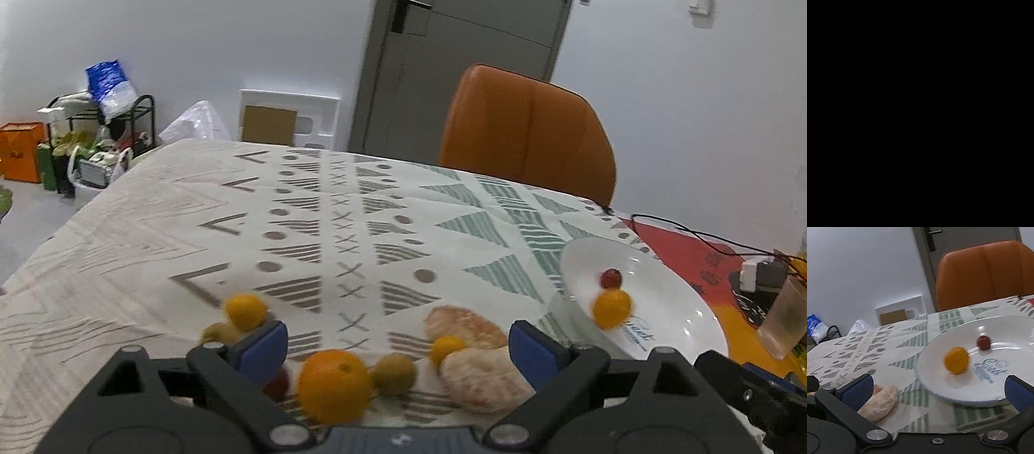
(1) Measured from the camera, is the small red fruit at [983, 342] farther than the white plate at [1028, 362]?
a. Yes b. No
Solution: a
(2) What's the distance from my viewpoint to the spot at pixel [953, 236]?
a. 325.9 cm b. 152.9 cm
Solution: b
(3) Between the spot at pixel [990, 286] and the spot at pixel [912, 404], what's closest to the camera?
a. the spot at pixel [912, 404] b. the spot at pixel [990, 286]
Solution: a
